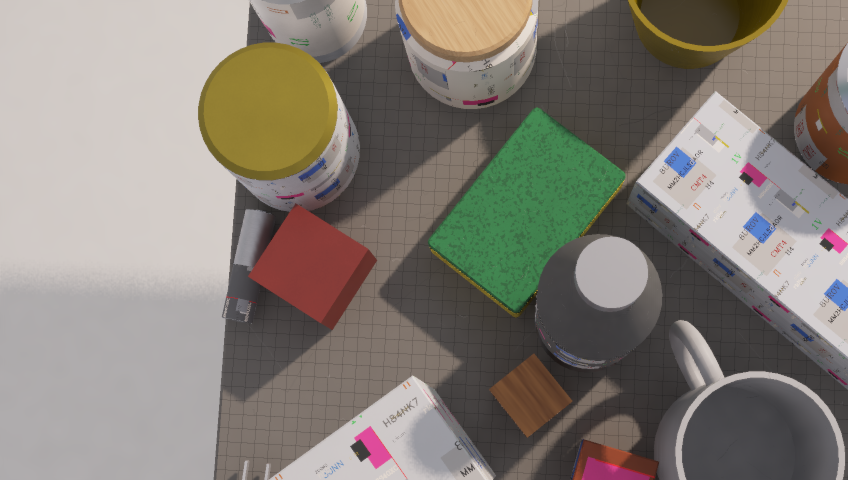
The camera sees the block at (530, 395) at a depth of seventy-six centimetres.
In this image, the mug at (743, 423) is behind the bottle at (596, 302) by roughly twenty-one centimetres.
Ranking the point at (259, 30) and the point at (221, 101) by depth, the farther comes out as the point at (259, 30).
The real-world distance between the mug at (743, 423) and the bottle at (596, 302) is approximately twenty-five centimetres.
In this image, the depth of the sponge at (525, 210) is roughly seventy-nine centimetres.
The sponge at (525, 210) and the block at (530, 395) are eleven centimetres apart.
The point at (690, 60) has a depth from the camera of seventy-nine centimetres.
